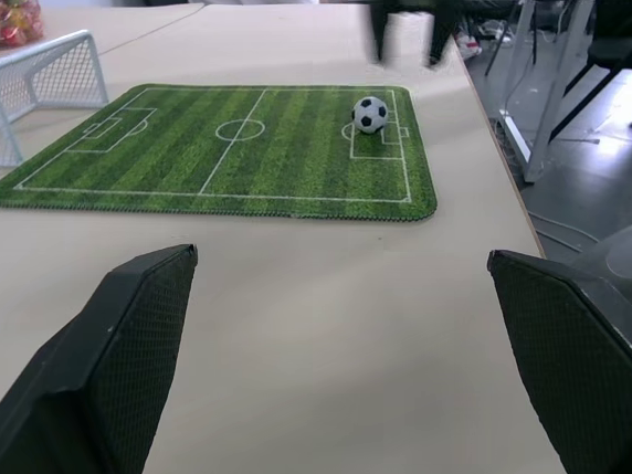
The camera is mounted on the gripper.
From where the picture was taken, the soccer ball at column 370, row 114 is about 262 mm away.
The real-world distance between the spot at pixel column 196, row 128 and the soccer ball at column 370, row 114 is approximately 113 mm.
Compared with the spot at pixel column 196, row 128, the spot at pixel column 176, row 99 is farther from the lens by 48 mm.
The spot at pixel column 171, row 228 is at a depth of 195 mm.
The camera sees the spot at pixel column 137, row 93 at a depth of 344 mm.
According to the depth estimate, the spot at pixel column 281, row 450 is 110 mm from the camera.
